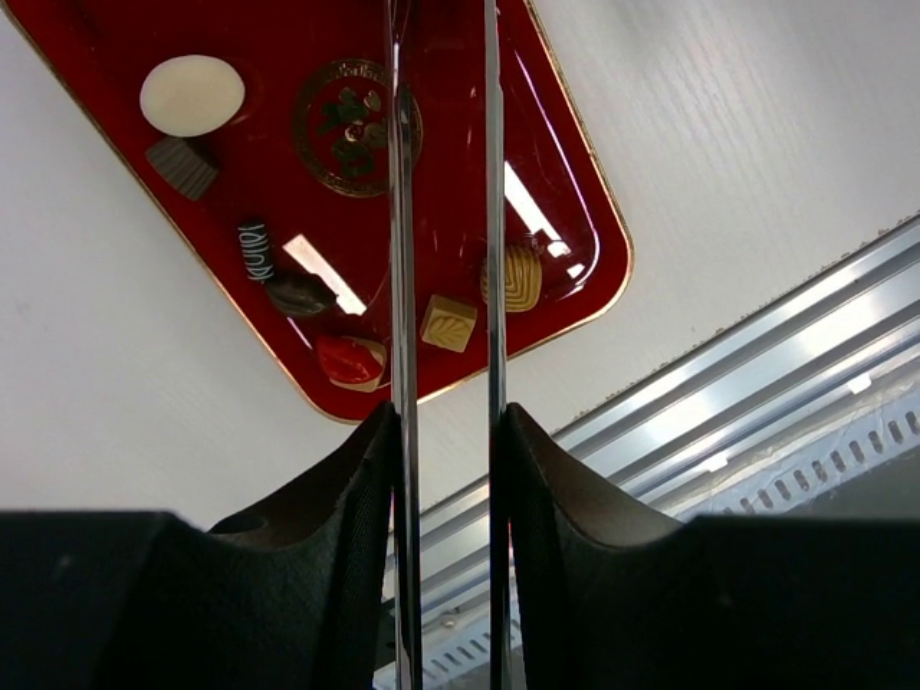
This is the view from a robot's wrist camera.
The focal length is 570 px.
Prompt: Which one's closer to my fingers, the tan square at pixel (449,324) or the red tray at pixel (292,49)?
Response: the tan square

